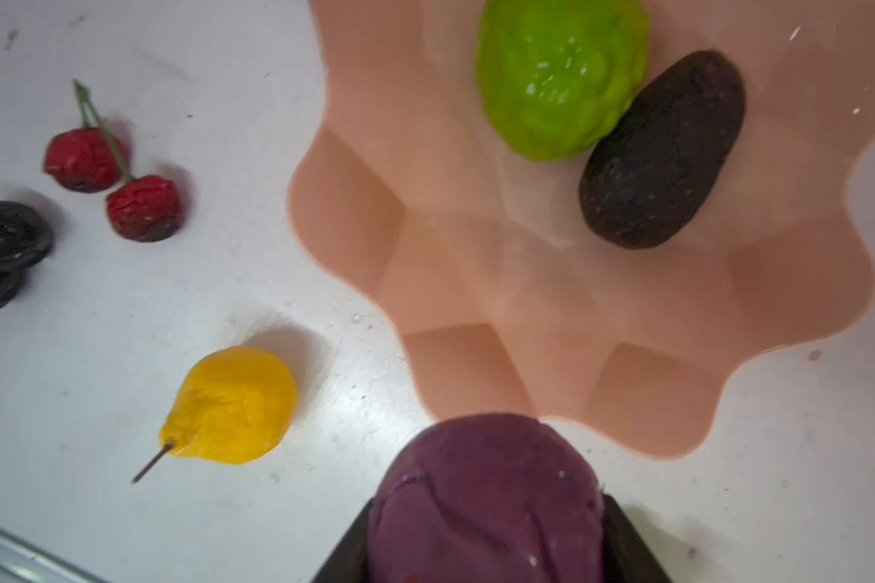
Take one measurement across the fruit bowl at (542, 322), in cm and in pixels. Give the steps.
Real span ≈ 23.5 cm
Edge pixels: (301, 164), (844, 205)
Span in pixels = √((844 − 301)² + (205 − 164)²) = 545 px
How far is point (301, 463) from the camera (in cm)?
23.4
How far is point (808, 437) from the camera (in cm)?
24.5
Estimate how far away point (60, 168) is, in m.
0.19
